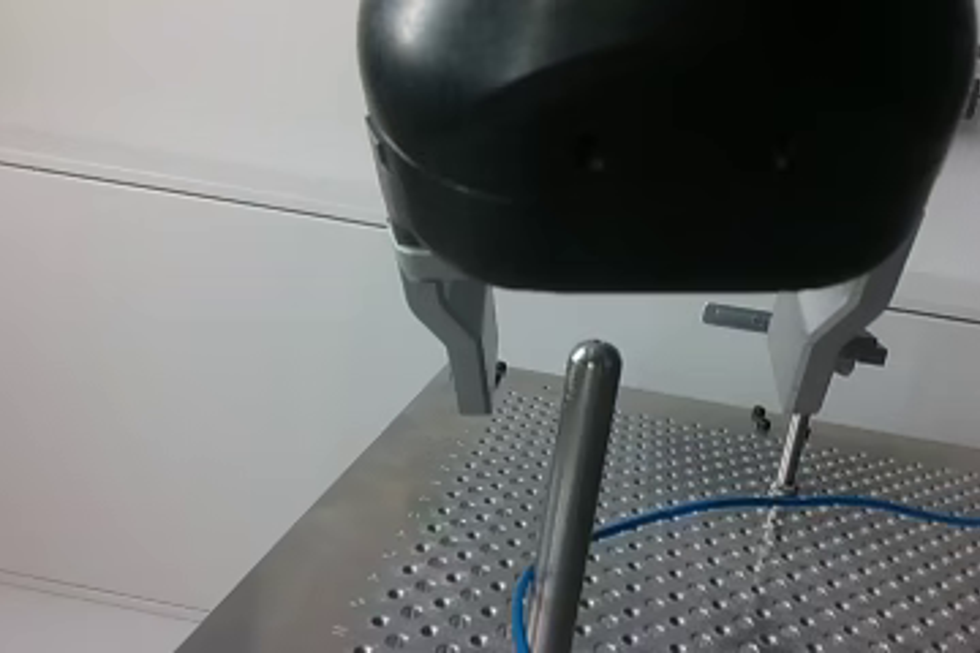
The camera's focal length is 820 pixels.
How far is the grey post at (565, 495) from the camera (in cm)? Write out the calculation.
Actual span ≈ 1.0 cm
Edges: (549, 493), (594, 501)
Span in the image = √((594 − 549)² + (501 − 493)²) = 46 px
Distance = focal length × actual span / span in the image = 820 × 1.0 / 46 = 17.8 cm
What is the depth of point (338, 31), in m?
1.32
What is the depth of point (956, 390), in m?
1.13
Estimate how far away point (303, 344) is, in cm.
119.6
